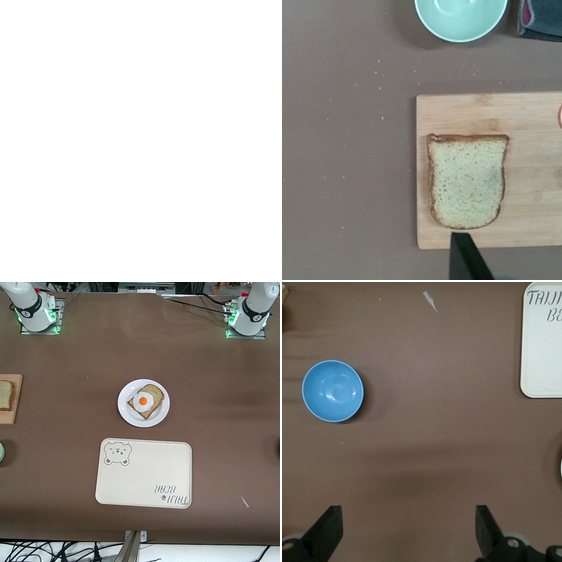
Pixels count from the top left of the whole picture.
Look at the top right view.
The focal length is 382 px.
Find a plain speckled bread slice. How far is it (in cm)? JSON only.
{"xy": [468, 180], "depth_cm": 55.3}
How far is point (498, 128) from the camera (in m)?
0.55
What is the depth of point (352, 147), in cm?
57.4
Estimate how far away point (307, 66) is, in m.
0.56
